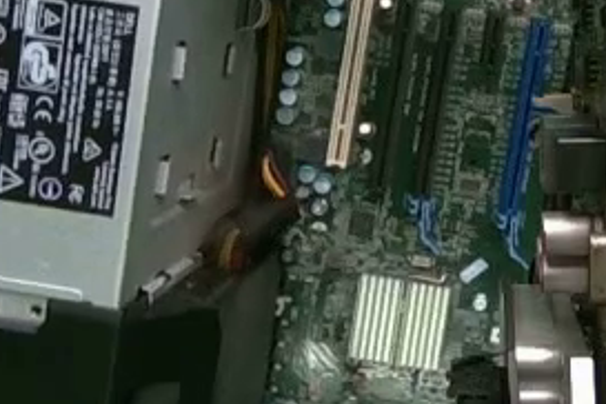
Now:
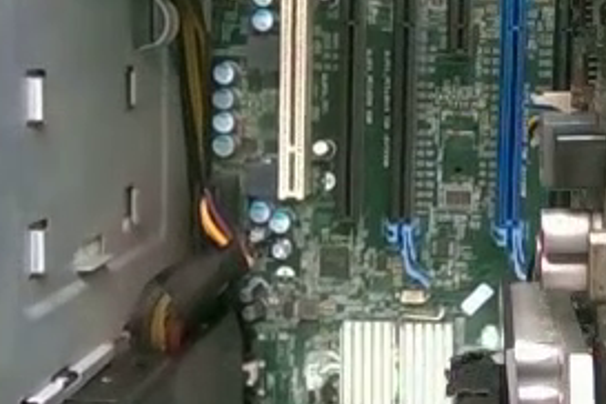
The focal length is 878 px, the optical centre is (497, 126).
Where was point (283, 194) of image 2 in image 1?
[329, 162]
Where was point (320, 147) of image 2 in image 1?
[364, 128]
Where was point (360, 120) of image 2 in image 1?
[399, 111]
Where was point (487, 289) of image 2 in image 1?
[483, 263]
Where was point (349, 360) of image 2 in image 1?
[362, 307]
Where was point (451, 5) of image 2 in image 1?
[487, 27]
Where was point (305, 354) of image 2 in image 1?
[326, 295]
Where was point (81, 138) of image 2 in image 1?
[196, 96]
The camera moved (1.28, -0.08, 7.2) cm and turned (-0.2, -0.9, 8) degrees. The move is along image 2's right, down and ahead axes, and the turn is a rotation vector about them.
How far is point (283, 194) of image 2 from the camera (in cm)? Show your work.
Same point in image 1: (329, 162)
Lens distortion: small
Without the rotation = (329, 162) rotated by (0.2, 0.9, -8) degrees = (350, 181)
Disparity in x = 350 - 283 = 67 px
Pixels from centre = 350 - 497 = -147 px
Depth = (focal length · move right - pixels from centre · move ahead) / disparity = (878 · 1.28 - (-147) · 7.2) / 67 = (1123.84 - (-1058.4)) / 67 = 2182.24 / 67 = 32.6 cm
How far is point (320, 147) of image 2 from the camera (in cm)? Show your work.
Same point in image 1: (364, 128)
Lens distortion: small
Without the rotation = (364, 128) rotated by (0.2, 0.9, -8) degrees = (379, 142)
Disparity in x = 379 - 320 = 59 px
Pixels from centre = 379 - 497 = -118 px
Depth = (focal length · move right - pixels from centre · move ahead) / disparity = (878 · 1.28 - (-118) · 7.2) / 59 = (1123.84 - (-849.6)) / 59 = 1973.44 / 59 = 33.4 cm
